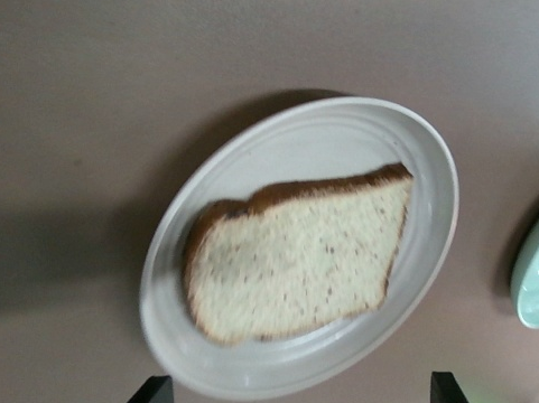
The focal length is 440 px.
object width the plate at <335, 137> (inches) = 7.6
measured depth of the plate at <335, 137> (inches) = 9.0
